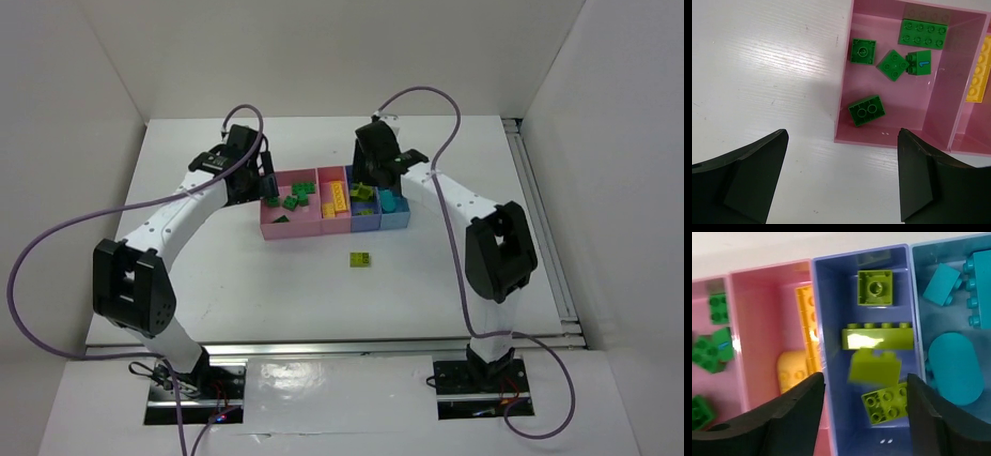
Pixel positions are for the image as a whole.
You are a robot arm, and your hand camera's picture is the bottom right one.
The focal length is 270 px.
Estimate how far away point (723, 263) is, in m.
0.297
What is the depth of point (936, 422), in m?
0.081
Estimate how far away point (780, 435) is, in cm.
8.0
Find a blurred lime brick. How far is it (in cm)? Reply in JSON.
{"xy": [872, 366], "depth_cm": 18.6}
